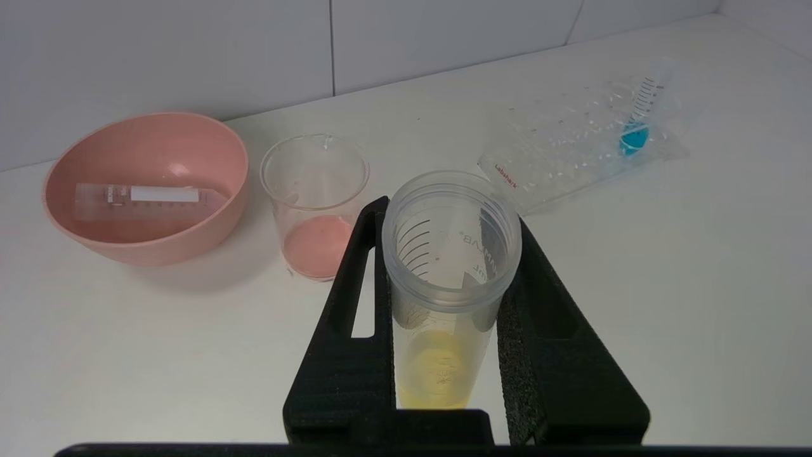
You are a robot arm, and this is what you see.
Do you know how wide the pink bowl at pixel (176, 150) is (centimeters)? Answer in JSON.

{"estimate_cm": 15.1}

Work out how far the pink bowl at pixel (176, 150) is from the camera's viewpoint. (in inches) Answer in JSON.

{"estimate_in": 15.2}

